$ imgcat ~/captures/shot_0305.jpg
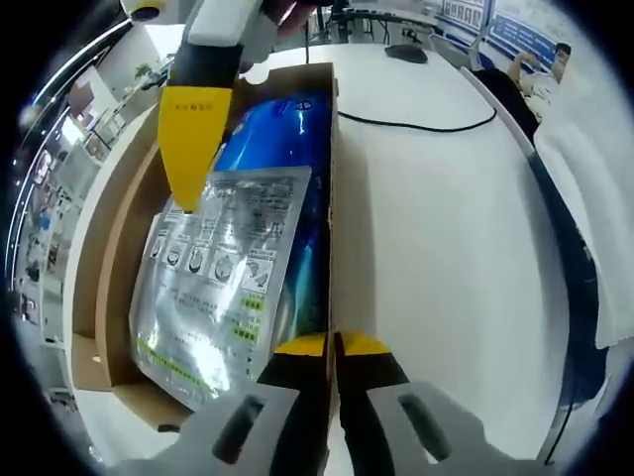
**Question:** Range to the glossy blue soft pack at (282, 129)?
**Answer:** 5.7 inches

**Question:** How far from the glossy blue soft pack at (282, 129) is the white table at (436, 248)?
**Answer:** 6.2 inches

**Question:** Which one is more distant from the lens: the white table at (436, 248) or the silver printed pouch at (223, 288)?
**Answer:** The white table

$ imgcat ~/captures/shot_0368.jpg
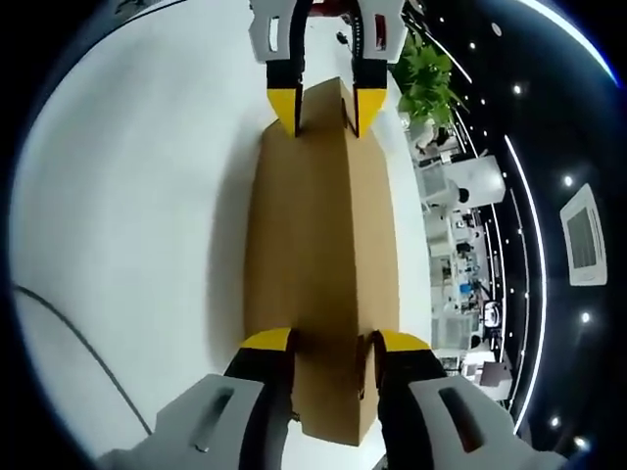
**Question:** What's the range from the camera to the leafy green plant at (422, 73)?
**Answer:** 16.2 inches

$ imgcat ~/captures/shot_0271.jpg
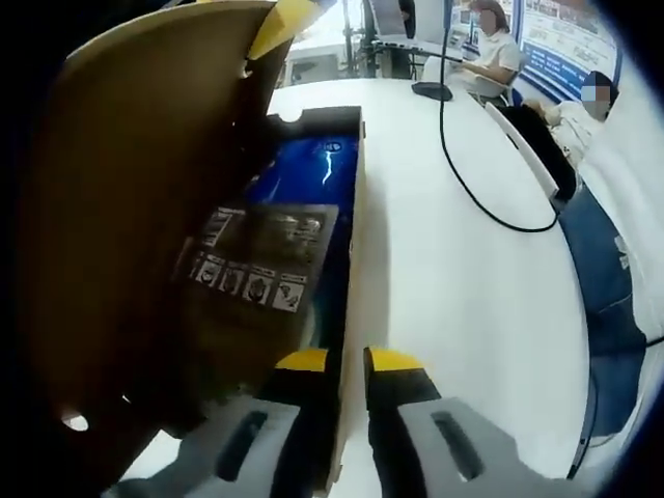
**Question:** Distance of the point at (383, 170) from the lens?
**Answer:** 10.3 inches

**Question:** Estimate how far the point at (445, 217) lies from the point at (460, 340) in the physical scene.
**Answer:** 5.1 inches

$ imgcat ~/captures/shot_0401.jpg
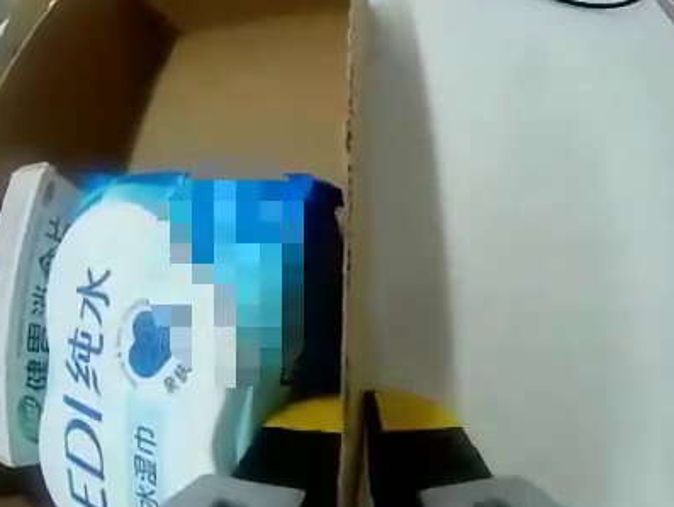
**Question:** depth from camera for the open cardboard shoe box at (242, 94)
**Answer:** 6.7 inches

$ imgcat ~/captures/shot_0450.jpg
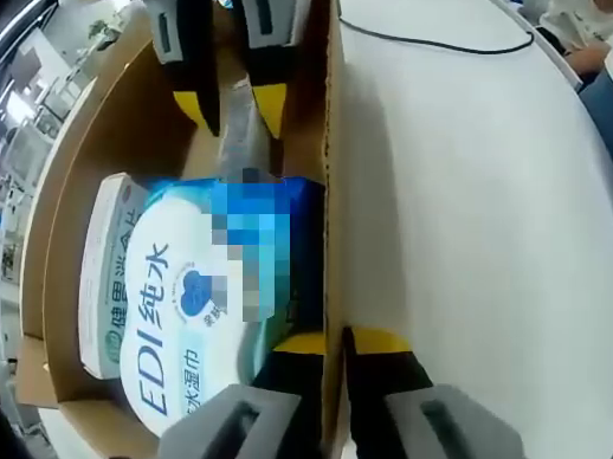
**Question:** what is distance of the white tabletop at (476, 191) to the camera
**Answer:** 5.0 inches

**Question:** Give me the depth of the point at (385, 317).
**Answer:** 4.8 inches

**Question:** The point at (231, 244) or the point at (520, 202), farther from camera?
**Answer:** The point at (520, 202)

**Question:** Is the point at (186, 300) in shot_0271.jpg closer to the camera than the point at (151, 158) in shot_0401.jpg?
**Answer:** Yes

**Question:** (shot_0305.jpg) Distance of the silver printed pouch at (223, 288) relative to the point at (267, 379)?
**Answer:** 2.1 inches

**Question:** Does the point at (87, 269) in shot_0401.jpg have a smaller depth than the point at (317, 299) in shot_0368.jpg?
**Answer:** Yes

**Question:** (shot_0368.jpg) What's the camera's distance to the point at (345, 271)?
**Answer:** 4.2 inches

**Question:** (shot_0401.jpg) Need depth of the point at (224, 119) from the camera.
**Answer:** 6.6 inches

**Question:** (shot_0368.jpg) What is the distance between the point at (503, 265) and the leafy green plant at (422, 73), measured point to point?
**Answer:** 242.2 inches

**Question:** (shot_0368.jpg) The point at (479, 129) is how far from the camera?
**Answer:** 153.4 inches

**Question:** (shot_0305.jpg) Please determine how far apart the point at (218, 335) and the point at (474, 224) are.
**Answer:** 8.6 inches

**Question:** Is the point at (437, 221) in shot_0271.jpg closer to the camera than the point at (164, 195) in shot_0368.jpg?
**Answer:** No

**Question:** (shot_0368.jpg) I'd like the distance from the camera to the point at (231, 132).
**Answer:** 7.2 inches

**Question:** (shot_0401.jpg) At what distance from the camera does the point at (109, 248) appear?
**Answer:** 3.4 inches

